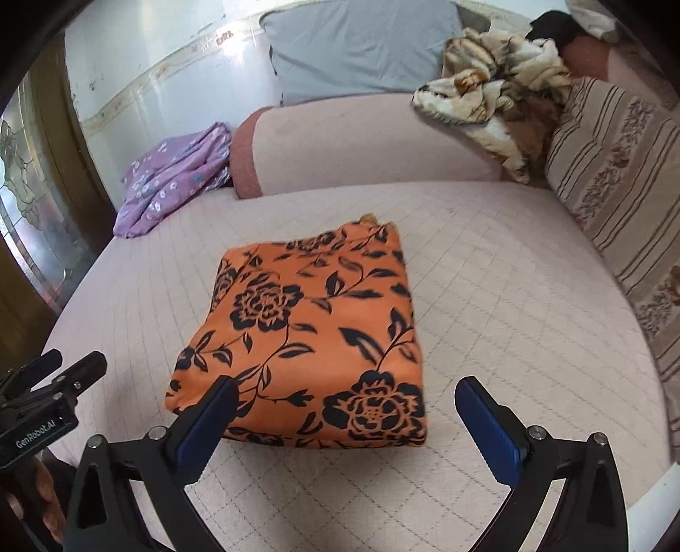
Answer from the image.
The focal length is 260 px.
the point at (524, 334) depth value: 266 mm
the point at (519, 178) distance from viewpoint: 515 mm
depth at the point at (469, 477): 170 mm
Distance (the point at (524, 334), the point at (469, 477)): 185 mm
